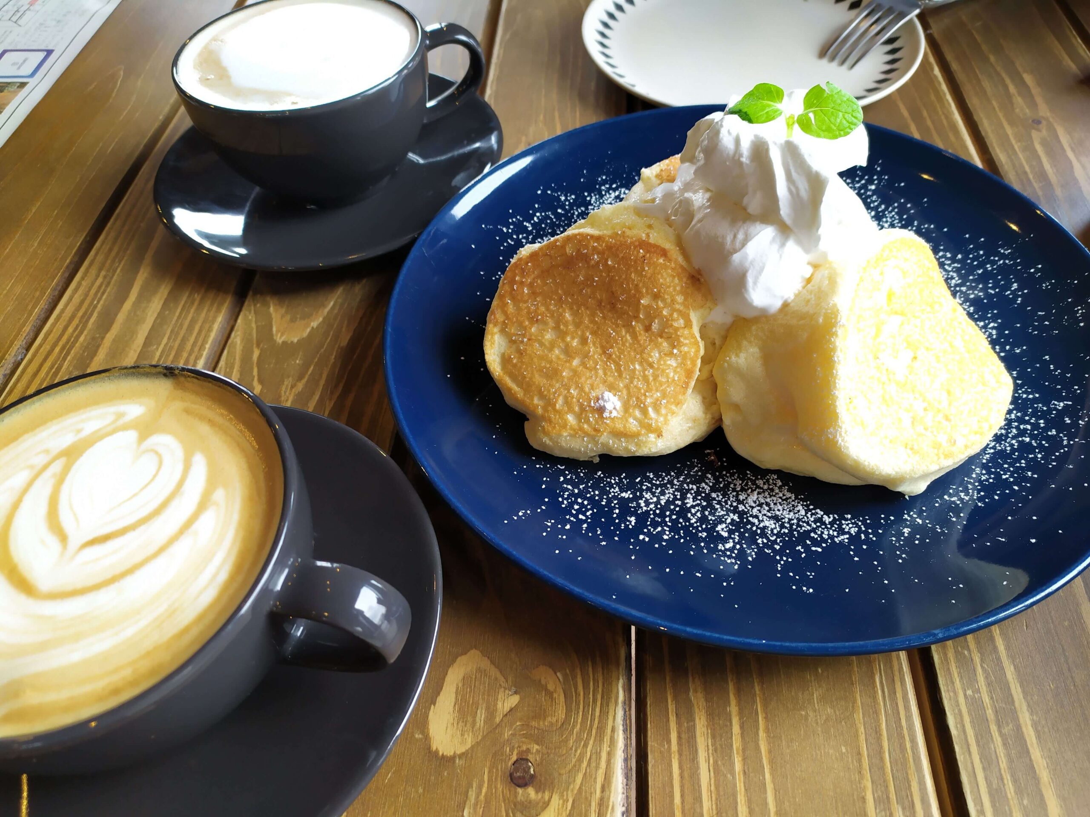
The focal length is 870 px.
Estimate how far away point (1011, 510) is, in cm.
27.9
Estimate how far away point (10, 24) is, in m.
0.532
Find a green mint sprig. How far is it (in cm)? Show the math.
Location: (813, 115)
Edge pixels: (730, 106), (862, 115)
Size in pixels = sqrt((862 - 730)**2 + (115 - 106)**2) = 132 px
Physical size ~ 4.7 cm
Depth = focal length * physical size / size in pixels = 870 * 4.7 / 132 = 31.0 cm
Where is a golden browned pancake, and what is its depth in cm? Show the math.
Location: (604, 340)
Edge pixels: (580, 222), (628, 453)
Size in pixels = sqrt((628 - 580)**2 + (453 - 222)**2) = 236 px
Physical size ~ 8.2 cm
Depth = focal length * physical size / size in pixels = 870 * 8.2 / 236 = 30.2 cm
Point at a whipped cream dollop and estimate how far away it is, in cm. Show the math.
Location: (762, 208)
Edge pixels: (679, 234), (864, 162)
Size in pixels = sqrt((864 - 679)**2 + (234 - 162)**2) = 199 px
Physical size ~ 6.9 cm
Depth = focal length * physical size / size in pixels = 870 * 6.9 / 199 = 30.2 cm
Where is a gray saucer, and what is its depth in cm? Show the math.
Location: (311, 228)
Edge pixels: (170, 228), (497, 159)
Size in pixels = sqrt((497 - 170)**2 + (228 - 159)**2) = 334 px
Physical size ~ 14.9 cm
Depth = focal length * physical size / size in pixels = 870 * 14.9 / 334 = 38.8 cm
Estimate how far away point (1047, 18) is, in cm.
51.0
